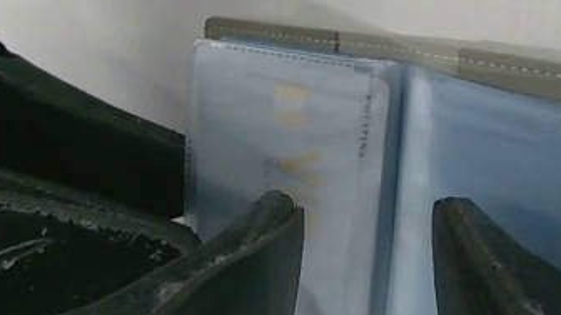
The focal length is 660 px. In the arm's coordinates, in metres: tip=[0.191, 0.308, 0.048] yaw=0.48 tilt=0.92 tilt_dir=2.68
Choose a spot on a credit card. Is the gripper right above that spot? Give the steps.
Credit card: pixel (284, 172)
Where the gripper would land: (440, 182)
Offset right in the image ≈ -0.045 m
Offset up in the image ≈ -0.002 m
Image right, in the arm's axes = (cos(yaw), sin(yaw)) = (cos(0.48), sin(0.48)) = (0.887, 0.462)
Image up, in the arm's axes = (-sin(yaw), cos(yaw)) = (-0.462, 0.887)
Move = offset right × image right + offset up × image up = -0.045 × (0.887, 0.462) + (-0.002) × (-0.462, 0.887) = (-0.039, -0.023) m
Goal = tip + move = (0.191, 0.308) + (-0.039, -0.023) = (0.152, 0.285) m
Distance to move = √((-0.039)² + (-0.023)²) = 0.045 m
Lined up (within 0.02 m)? 0.045 ≥ 0.02, so no
